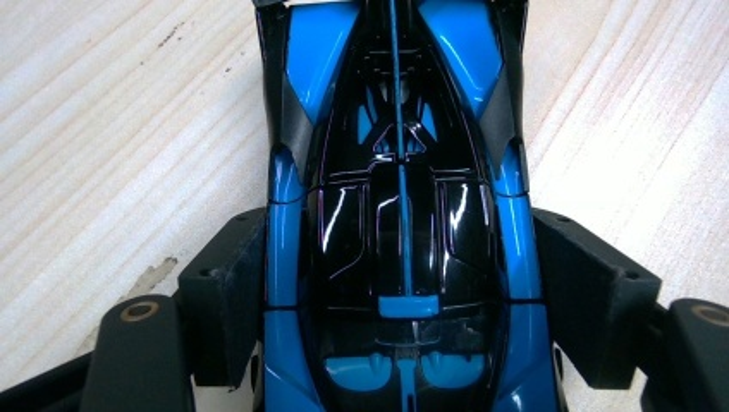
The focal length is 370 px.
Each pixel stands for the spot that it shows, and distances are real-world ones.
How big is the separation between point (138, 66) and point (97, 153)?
0.034m

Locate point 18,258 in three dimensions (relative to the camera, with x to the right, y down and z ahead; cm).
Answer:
(-10.6, 1.6, 11.3)

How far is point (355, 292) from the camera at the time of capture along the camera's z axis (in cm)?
7.4

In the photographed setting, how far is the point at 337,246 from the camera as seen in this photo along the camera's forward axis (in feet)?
0.248

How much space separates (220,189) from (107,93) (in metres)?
0.055

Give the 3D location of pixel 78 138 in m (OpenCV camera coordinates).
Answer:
(-0.095, -0.023, 0.122)

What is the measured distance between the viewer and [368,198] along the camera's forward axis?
0.248 feet

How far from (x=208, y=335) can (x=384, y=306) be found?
0.104 ft

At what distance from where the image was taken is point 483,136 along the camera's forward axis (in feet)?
0.257

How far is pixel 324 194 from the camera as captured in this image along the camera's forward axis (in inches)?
3.05

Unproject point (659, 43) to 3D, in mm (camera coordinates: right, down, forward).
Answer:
(98, -54, 124)

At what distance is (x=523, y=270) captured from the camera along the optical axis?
0.249 ft

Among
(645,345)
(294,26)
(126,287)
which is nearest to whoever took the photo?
(645,345)

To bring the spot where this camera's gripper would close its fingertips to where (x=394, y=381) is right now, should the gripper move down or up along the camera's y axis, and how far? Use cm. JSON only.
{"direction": "down", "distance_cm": 2.7}

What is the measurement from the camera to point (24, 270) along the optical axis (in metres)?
0.112

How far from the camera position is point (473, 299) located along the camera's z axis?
74 mm

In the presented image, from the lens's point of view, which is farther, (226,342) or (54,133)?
(54,133)

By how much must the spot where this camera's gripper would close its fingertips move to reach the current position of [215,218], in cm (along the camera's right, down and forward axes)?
(-5.5, -0.4, 0.0)

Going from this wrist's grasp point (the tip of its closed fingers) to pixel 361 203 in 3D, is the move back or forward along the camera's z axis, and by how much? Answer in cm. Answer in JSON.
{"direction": "back", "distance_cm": 3.8}

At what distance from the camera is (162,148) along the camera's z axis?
120 millimetres

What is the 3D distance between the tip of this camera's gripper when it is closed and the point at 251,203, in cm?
4.5

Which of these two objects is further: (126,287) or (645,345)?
(126,287)

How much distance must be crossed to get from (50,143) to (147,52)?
44mm

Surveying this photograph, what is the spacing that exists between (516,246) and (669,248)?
0.064 meters

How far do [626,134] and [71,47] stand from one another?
190 millimetres

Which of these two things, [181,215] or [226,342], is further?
[181,215]

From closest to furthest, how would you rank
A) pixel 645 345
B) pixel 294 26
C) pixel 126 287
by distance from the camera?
1. pixel 645 345
2. pixel 294 26
3. pixel 126 287
